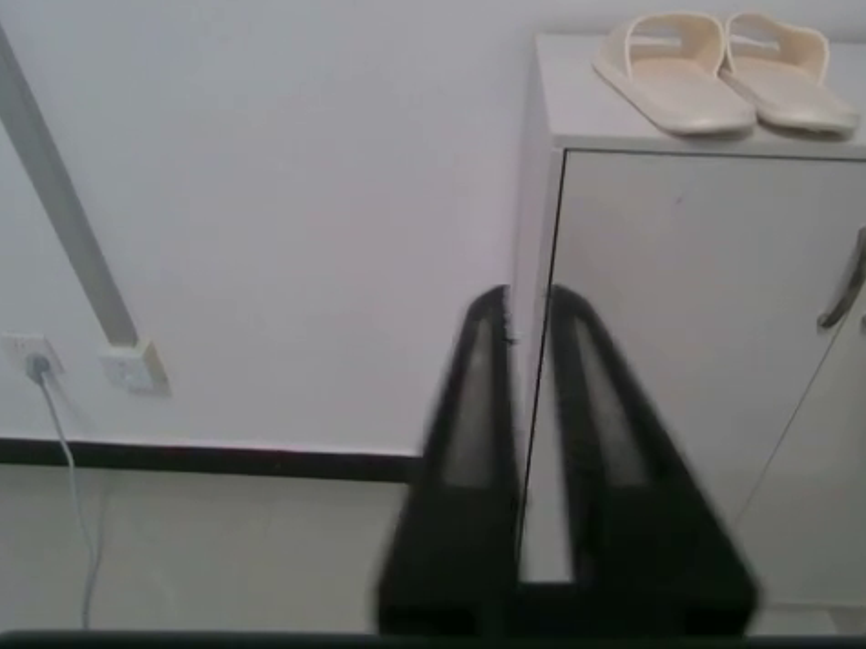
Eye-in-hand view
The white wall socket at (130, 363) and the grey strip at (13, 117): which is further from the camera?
the white wall socket
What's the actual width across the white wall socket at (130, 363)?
73 millimetres
